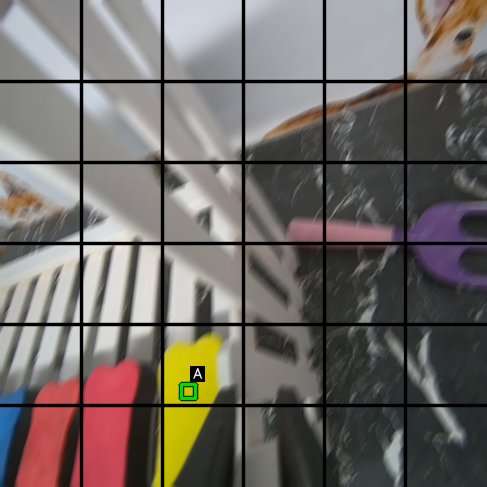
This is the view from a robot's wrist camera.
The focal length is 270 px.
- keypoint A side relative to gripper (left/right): Left.
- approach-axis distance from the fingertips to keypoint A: 22 mm.
